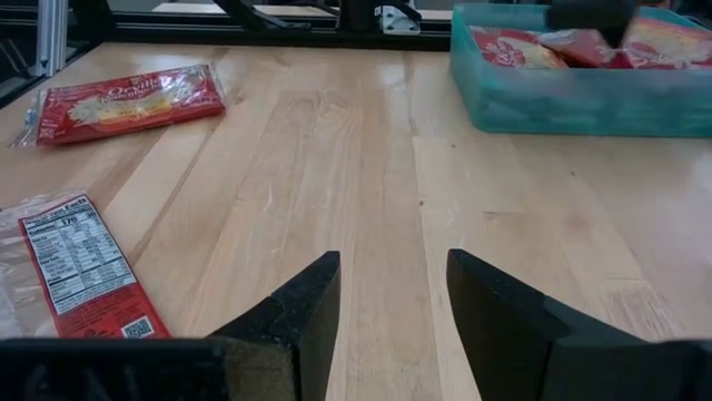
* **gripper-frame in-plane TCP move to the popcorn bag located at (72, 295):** Left 16.7 cm, down 6.1 cm.
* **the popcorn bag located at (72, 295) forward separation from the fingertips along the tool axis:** 6.9 cm.
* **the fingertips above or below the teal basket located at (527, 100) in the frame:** Below.
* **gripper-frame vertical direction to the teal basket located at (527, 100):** Up.
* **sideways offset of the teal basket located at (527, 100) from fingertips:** Right 13.3 cm.
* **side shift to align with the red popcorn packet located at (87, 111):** Left 26.8 cm.
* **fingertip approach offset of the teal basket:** 21.9 cm.
